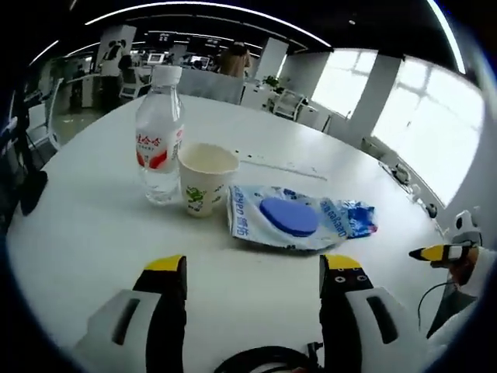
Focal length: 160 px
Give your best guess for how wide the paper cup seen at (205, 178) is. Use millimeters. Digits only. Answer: 59
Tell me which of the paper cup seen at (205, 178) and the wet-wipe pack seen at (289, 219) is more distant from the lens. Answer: wet-wipe pack
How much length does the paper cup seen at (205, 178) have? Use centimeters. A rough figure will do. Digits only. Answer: 10
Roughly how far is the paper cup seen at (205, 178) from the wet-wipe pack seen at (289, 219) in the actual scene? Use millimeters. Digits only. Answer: 137
